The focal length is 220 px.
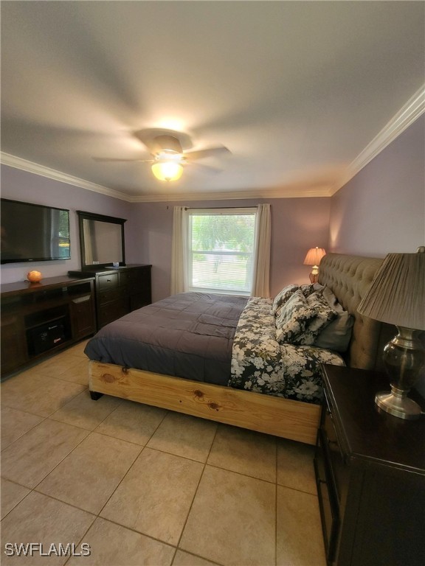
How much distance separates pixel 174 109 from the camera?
1484 millimetres

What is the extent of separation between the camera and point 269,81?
1235 mm

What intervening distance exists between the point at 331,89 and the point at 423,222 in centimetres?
96

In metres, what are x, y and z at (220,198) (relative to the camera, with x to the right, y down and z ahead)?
(0.14, -1.50, 3.82)

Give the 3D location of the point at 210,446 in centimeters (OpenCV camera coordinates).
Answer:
(-1, 116, 153)

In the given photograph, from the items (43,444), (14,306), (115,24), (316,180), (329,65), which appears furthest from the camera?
(316,180)

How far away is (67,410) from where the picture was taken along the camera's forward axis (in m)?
1.82

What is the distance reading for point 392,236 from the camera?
155 cm

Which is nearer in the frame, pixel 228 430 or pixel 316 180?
pixel 228 430

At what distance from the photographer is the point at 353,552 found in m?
0.81

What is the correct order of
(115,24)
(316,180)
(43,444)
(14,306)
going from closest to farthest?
1. (115,24)
2. (43,444)
3. (14,306)
4. (316,180)

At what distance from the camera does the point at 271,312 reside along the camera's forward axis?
238 cm

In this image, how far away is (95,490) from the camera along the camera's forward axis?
1241mm

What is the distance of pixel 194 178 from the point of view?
3012mm

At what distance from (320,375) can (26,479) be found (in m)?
1.91

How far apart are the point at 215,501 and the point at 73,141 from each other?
9.74ft

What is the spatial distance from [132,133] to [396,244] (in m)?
2.21

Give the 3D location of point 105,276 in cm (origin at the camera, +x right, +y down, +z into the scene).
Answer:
(-163, -10, 330)

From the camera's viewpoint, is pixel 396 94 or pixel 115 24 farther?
pixel 396 94

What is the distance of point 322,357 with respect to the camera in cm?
145

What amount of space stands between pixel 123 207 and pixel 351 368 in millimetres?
4306

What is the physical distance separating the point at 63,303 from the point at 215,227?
2633mm

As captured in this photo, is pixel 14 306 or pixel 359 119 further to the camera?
pixel 14 306
